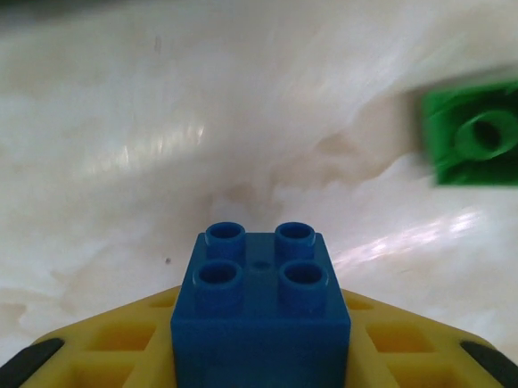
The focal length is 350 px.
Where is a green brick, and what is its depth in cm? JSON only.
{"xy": [484, 128], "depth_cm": 10.4}
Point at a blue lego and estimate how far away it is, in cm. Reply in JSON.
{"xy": [260, 320], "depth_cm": 6.6}
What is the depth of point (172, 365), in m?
0.065
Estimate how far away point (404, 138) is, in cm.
12.1
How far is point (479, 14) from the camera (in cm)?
11.2
